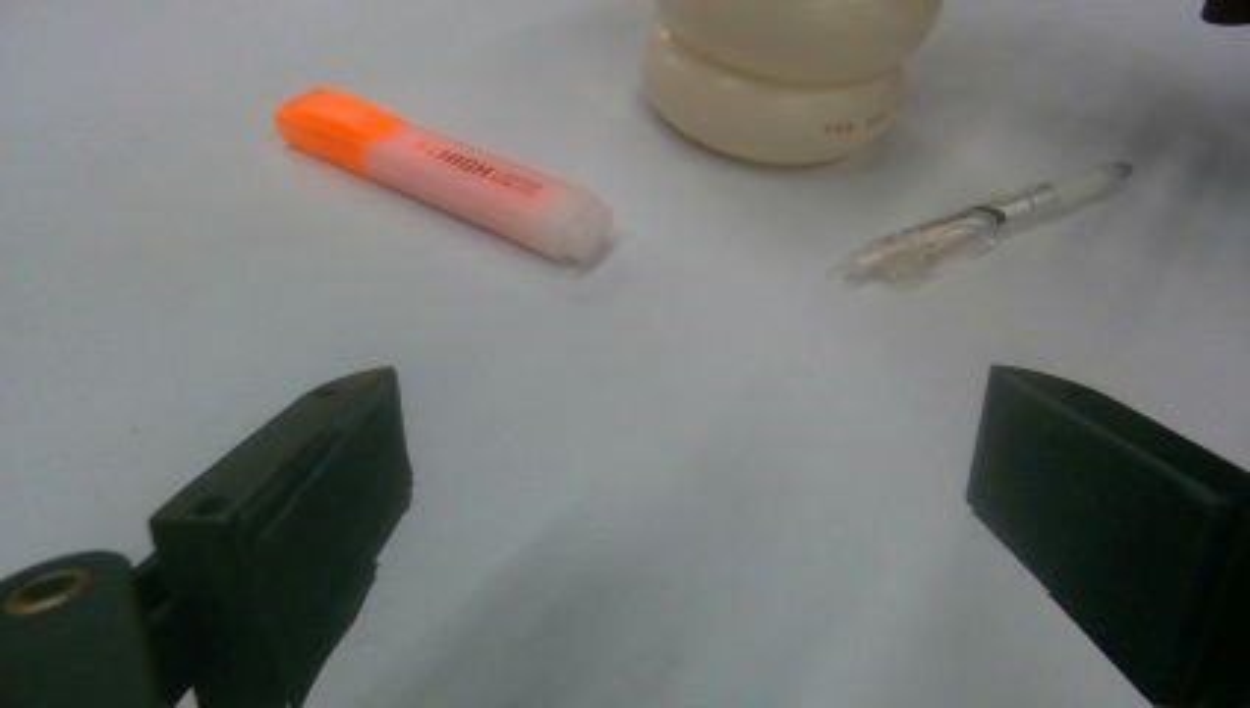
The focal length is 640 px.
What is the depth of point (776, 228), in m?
0.217
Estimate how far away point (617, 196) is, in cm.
22.0
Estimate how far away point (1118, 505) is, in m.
0.068
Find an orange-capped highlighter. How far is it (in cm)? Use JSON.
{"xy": [496, 193], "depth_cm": 19.4}
